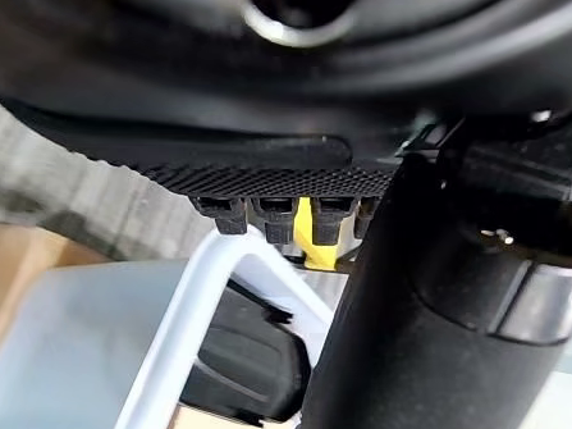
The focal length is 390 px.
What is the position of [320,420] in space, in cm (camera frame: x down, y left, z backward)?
(4.4, -0.7, -7.7)

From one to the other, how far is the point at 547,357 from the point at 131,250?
0.766 m

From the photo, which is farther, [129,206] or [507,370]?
[129,206]

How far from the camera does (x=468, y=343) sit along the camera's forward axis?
58 mm

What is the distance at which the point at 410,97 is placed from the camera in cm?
5.4

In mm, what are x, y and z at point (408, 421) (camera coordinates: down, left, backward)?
(38, -22, -65)

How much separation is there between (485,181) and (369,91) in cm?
2.4

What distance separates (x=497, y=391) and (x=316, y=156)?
50mm

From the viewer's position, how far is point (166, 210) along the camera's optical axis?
815mm

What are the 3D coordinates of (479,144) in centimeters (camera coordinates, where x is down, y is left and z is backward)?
(-1.1, -3.0, -6.1)

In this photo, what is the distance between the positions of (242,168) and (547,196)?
51 millimetres

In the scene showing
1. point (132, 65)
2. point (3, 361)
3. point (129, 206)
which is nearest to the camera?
point (132, 65)

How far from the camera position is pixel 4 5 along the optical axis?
0.049 meters

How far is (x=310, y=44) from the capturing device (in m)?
0.050

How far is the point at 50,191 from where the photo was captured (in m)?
0.640

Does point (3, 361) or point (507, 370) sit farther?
point (3, 361)

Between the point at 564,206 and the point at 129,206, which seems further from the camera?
the point at 129,206

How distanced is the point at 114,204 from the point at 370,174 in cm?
71.3

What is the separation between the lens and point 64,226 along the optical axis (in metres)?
0.654

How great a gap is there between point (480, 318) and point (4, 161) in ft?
2.266

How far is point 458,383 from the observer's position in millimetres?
61

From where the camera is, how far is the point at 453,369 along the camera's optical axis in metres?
0.060

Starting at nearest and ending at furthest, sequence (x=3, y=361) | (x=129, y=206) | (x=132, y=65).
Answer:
(x=132, y=65) < (x=3, y=361) < (x=129, y=206)
